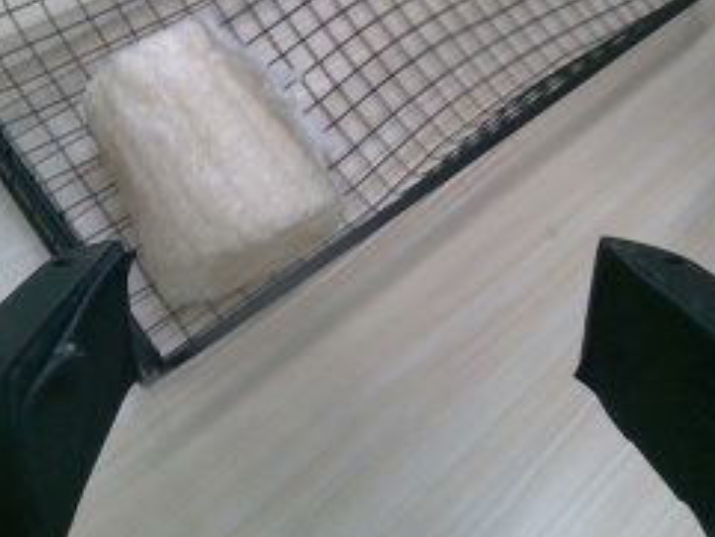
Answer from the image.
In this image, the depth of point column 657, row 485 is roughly 29.1 cm.
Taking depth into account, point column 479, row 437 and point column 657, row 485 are 8.6 cm apart.
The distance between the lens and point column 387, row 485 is 24.8 cm.
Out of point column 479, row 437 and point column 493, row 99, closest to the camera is point column 479, row 437.
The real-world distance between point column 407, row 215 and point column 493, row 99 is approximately 7.8 cm.
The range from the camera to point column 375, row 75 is 28.8 cm.
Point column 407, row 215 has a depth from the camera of 27.7 cm.
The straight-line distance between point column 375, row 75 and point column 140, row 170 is 13.8 cm.
